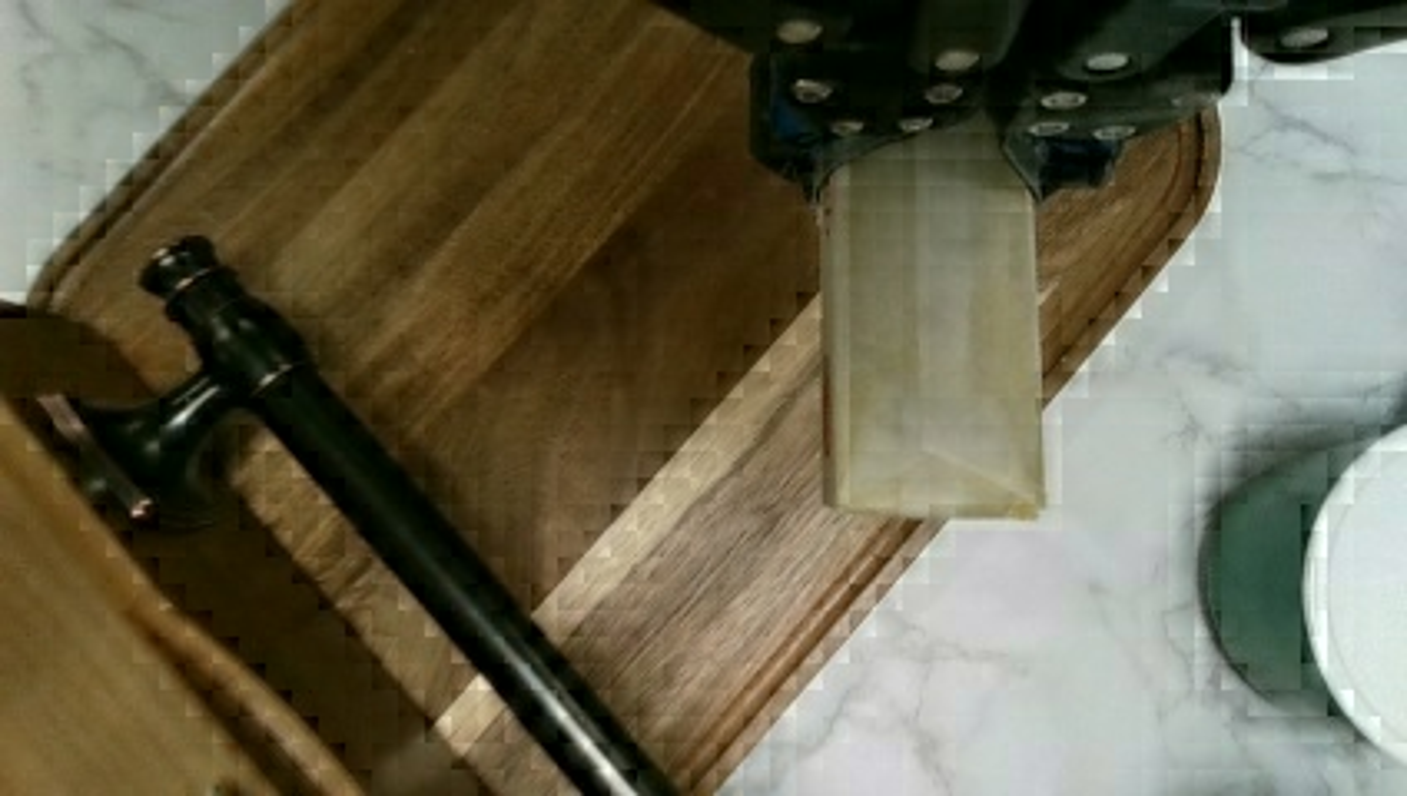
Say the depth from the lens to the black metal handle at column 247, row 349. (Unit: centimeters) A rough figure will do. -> 31 centimetres
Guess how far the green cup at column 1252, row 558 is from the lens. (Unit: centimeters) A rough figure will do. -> 36 centimetres
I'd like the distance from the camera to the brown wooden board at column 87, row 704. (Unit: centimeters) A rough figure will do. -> 36 centimetres
